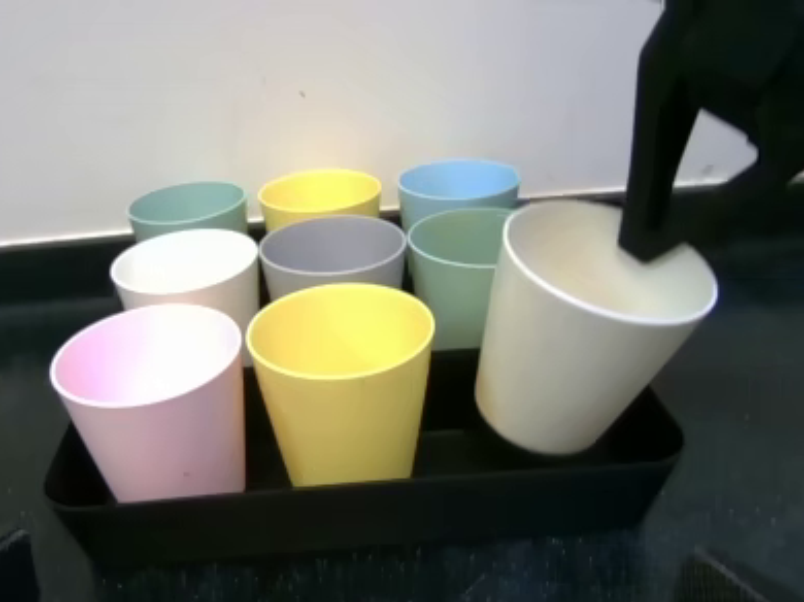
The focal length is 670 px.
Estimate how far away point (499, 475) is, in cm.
25.3
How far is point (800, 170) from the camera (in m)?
0.196
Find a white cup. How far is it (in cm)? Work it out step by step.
Pixel: (578, 328)
Edges: (488, 312), (676, 349)
Size in the image = √((676 - 488)² + (349 - 312)²) = 192 px
Actual size ≈ 6.7 cm
Depth = focal length × actual size / size in the image = 670 × 6.7 / 192 = 23.4 cm
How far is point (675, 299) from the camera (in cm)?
24.8
